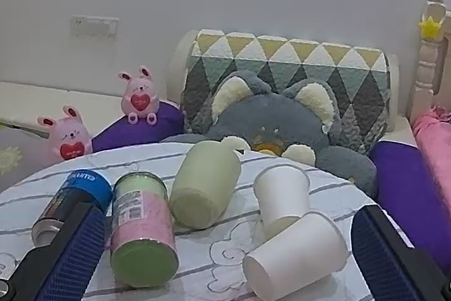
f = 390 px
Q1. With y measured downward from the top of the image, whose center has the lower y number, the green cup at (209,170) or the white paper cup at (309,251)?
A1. the green cup

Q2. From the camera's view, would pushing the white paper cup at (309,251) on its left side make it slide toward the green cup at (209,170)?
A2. no

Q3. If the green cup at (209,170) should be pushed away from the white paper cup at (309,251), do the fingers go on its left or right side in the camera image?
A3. right

